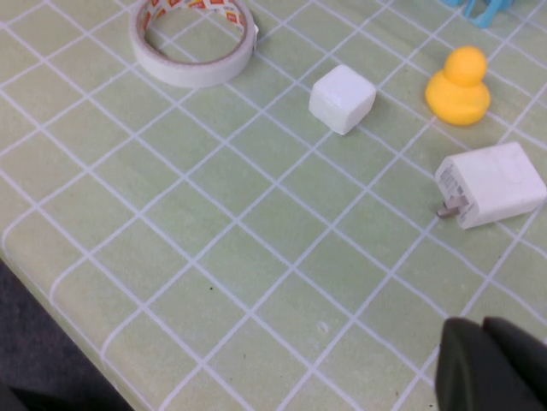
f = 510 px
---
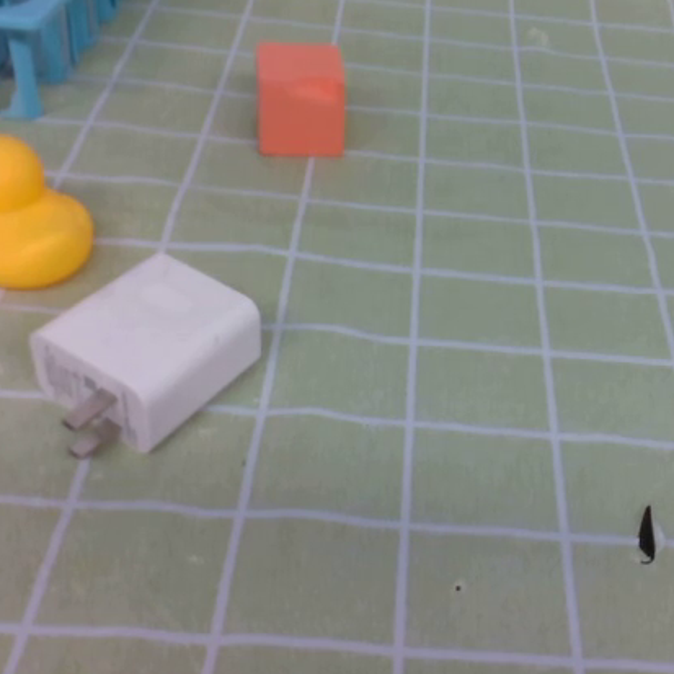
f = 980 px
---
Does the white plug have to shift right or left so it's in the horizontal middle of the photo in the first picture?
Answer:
left
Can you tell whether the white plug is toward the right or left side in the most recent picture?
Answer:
left
